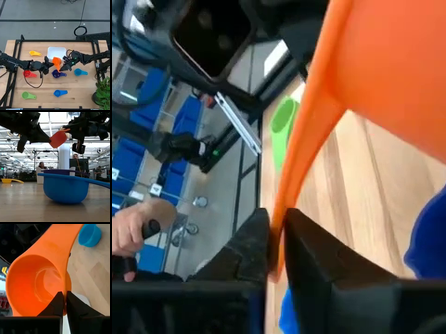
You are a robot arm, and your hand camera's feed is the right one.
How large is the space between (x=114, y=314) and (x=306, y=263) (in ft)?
0.158

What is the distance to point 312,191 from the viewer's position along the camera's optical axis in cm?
40.4

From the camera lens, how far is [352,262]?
0.225ft

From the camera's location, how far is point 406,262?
0.670 ft

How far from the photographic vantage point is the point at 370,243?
0.299 metres

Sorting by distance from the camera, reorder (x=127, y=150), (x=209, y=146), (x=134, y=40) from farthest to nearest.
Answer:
(x=127, y=150), (x=209, y=146), (x=134, y=40)

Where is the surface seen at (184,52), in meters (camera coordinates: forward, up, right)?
(0.152, 0.060, -0.049)

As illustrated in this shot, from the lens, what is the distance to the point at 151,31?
14.9 centimetres

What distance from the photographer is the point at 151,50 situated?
513mm

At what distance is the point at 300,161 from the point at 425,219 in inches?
6.11

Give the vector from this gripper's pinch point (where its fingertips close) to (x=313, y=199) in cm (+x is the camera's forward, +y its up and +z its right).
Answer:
(28.5, -2.3, 4.6)

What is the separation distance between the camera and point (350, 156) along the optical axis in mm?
370

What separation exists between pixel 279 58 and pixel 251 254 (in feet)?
2.049

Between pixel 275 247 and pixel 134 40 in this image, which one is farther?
pixel 134 40

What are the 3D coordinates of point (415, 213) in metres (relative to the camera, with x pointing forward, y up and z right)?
(0.274, -0.040, 0.115)

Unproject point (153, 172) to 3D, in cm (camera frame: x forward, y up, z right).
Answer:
(314.7, -6.6, -137.1)

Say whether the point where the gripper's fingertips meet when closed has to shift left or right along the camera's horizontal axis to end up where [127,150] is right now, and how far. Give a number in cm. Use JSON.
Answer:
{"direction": "left", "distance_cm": 162.0}

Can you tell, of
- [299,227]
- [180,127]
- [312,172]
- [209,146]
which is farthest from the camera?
[180,127]

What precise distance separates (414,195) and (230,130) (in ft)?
1.692

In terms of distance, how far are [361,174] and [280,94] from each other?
0.313 meters

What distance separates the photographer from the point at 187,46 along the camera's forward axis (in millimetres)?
152

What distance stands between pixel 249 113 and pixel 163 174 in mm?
2837

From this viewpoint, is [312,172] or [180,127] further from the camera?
[180,127]

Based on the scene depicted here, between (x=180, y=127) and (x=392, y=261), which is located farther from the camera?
(x=180, y=127)

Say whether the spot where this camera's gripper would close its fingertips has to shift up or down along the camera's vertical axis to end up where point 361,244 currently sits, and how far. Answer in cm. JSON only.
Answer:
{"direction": "down", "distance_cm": 5.7}

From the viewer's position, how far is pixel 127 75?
139.24 inches

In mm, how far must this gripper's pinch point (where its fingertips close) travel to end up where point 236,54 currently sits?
99
